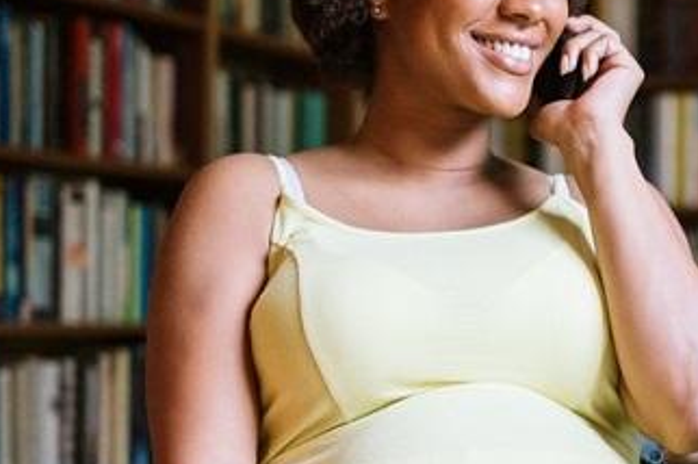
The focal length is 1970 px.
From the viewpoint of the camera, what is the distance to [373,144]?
1.85 meters

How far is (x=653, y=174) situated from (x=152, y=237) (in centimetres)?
146

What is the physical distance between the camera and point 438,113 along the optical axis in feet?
6.04

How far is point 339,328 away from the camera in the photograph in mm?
1637

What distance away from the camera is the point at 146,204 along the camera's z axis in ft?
13.4

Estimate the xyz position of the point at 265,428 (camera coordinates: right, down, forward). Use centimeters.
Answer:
(-7, 17, 170)

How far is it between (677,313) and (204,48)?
8.41 ft

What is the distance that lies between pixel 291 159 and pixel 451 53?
18cm

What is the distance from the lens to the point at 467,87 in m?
1.82

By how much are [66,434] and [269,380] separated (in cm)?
216

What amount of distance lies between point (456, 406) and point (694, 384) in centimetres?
23

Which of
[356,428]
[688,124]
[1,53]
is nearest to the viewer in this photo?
[356,428]

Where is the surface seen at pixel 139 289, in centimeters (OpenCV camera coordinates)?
(-42, 12, 401)

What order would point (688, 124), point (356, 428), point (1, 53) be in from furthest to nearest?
1. point (688, 124)
2. point (1, 53)
3. point (356, 428)

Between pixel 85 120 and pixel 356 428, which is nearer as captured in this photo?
pixel 356 428

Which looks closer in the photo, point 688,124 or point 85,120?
point 85,120

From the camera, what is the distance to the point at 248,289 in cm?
169

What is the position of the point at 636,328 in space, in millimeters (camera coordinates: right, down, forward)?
(246, 83, 1679)

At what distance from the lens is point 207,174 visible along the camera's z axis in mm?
1736

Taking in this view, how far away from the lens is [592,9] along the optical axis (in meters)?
5.04

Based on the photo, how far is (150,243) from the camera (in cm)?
403

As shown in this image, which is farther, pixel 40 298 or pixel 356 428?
pixel 40 298

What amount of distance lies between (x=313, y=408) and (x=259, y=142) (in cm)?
280
